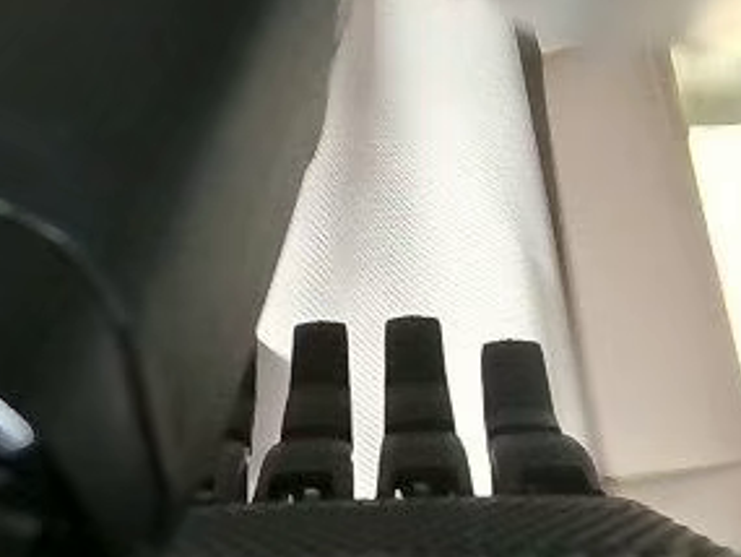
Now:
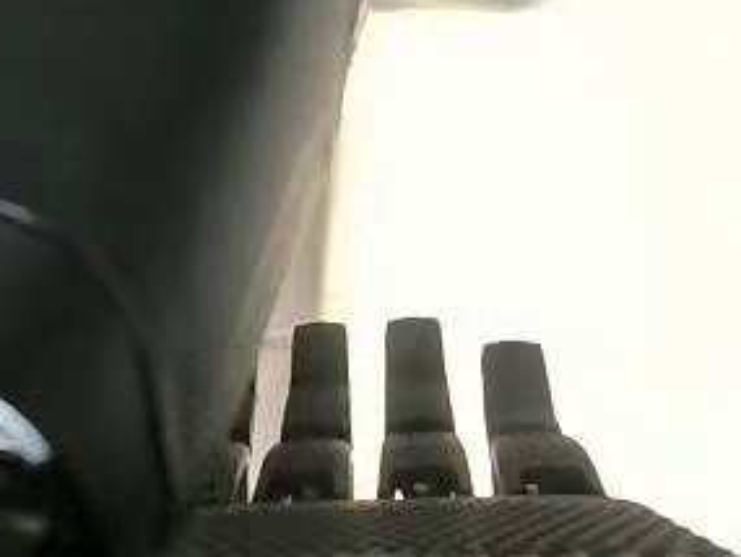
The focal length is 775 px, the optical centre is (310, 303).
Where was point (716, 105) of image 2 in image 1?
out of view
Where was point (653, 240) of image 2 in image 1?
out of view
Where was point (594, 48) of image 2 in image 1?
out of view
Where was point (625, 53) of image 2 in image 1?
out of view
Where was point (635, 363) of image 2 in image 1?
out of view
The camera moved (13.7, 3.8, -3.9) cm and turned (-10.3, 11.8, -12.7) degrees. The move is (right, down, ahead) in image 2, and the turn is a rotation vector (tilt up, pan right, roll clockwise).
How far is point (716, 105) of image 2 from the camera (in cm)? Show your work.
Same point in image 1: out of view, so can't triangulate
Estimated depth ≈ 59.0 cm
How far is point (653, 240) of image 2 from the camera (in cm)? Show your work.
Same point in image 1: out of view, so can't triangulate
Estimated depth ≈ 62.6 cm
